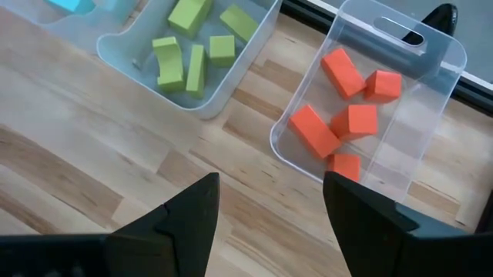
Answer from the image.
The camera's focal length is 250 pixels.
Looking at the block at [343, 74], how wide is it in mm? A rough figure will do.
34

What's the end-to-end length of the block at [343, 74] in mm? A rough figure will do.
62

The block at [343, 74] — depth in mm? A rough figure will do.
314

